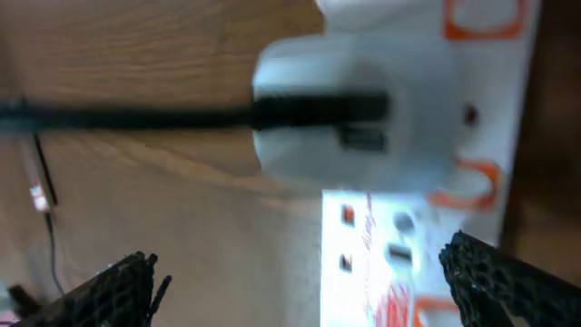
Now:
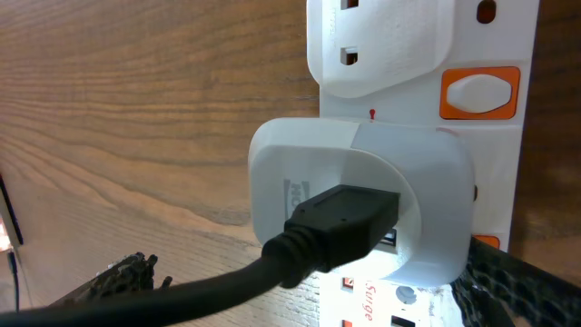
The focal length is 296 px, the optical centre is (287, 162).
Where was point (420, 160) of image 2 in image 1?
[412, 61]
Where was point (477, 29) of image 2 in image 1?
out of view
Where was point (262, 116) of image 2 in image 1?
hidden
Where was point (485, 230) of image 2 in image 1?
[484, 155]
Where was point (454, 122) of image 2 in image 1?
[455, 43]
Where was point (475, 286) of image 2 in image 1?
on the gripper
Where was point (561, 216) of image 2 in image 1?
[567, 146]
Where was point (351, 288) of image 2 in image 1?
[353, 222]
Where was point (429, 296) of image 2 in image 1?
[426, 223]
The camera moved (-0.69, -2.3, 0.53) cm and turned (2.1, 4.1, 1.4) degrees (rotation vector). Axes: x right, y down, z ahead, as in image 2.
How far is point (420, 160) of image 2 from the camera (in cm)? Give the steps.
Match in image 1: (412, 61)
Lens distortion: small
Without the rotation = (412, 61) rotated by (-2.1, -4.1, -1.4) degrees = (384, 73)
Disparity in y = 73 - 160 = -87 px
Pixels from centre = 73 - 162 = -89 px
Depth = (focal length * move down - pixels from centre * move ahead) / disparity = (296 * (-2.3) - (-89) * 0.53) / (-87) = (-680.8 - (-47.17)) / (-87) = -633.63 / (-87) = 7.3 cm
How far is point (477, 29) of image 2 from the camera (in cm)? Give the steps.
Match in image 1: out of view, so can't triangulate
Depth ≈ 8.7 cm
